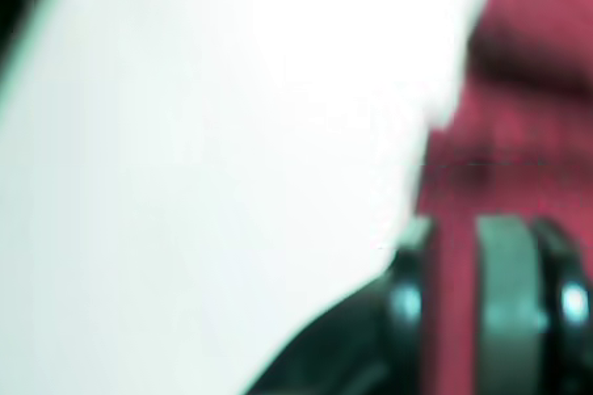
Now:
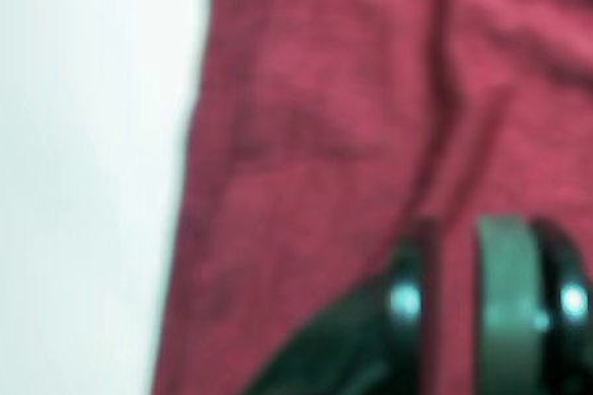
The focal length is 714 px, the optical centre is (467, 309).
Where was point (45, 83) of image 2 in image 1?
[265, 275]
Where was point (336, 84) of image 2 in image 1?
hidden
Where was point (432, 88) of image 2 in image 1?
out of view
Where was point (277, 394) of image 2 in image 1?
on the gripper
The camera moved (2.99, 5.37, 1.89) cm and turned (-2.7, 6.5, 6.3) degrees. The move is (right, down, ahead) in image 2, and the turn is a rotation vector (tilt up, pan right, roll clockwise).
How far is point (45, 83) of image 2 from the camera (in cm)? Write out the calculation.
In image 1: (265, 275)
Lens distortion: small
With the camera's turn undone = (265, 275) rotated by (2.7, -6.5, -6.3) degrees = (169, 267)
Parallax in y = 267 - 83 = 184 px
Pixels from centre = 267 - 309 = -42 px
Depth = (focal length * move down - pixels from centre * move ahead) / parallax = (714 * 5.37 - (-42) * 1.89) / 184 = (3834.18 - (-79.38)) / 184 = 3913.56 / 184 = 21.3 cm
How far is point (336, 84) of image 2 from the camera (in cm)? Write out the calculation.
In image 1: hidden, so can't triangulate
Estimated depth ≈ 20.1 cm
